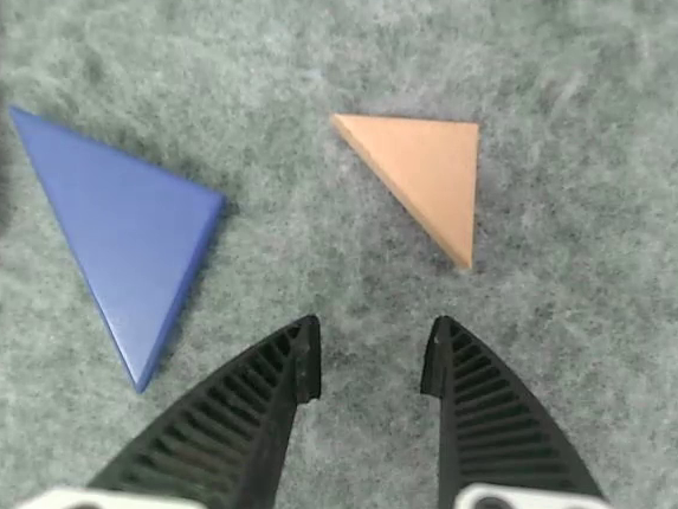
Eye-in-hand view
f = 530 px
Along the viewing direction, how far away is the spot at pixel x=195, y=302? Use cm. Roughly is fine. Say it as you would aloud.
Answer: Thirteen centimetres
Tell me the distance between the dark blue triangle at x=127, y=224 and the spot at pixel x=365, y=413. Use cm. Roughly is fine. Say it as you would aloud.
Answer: Seven centimetres
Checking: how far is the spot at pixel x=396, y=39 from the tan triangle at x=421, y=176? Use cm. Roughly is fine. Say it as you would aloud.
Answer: Four centimetres
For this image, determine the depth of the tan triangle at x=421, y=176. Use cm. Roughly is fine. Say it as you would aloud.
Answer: Twelve centimetres
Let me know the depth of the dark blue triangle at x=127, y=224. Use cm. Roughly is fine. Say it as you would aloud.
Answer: Twelve centimetres
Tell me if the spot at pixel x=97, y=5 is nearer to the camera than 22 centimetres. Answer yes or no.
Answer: Yes
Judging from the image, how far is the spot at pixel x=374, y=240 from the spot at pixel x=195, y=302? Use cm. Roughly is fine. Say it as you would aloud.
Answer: Five centimetres
